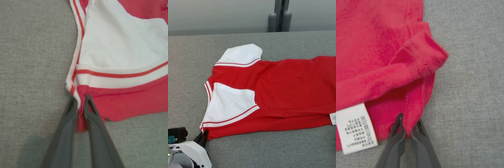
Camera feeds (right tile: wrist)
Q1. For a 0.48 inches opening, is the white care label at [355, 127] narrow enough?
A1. No.

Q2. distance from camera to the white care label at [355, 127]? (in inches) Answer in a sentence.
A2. Judging by eye, the white care label at [355, 127] is 3.4 inches from the camera.

